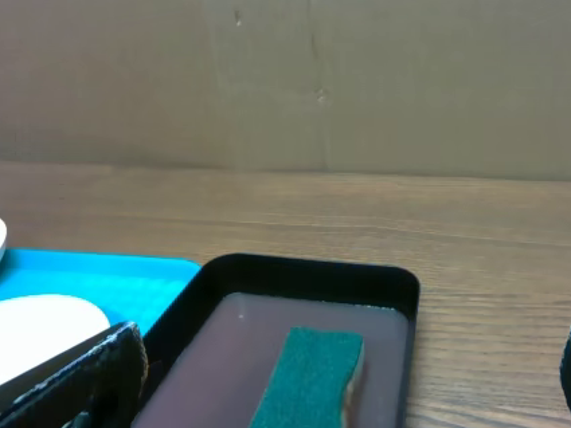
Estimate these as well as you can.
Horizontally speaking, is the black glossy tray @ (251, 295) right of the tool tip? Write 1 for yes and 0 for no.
0

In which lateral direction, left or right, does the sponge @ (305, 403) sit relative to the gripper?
left

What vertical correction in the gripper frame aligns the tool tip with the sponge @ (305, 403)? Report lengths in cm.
15.2 down

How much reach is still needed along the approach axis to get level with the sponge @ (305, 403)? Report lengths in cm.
10.8

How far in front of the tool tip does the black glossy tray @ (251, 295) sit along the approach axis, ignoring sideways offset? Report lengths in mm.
243

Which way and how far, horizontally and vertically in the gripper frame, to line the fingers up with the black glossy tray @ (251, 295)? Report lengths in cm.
9.1 to the left; 18.2 down

